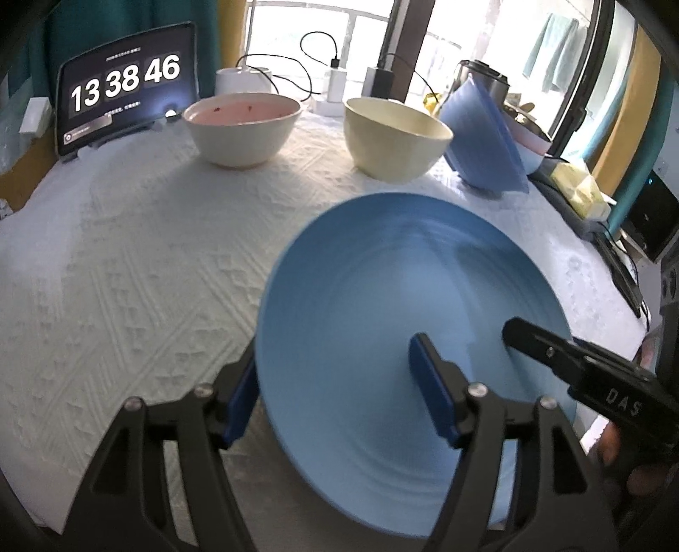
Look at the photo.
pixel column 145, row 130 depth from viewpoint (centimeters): 26.5
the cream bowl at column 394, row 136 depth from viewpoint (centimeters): 20.1
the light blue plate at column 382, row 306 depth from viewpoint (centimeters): 13.7
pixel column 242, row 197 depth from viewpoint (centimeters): 20.3
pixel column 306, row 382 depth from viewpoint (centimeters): 9.6
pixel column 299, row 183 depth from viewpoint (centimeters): 22.8
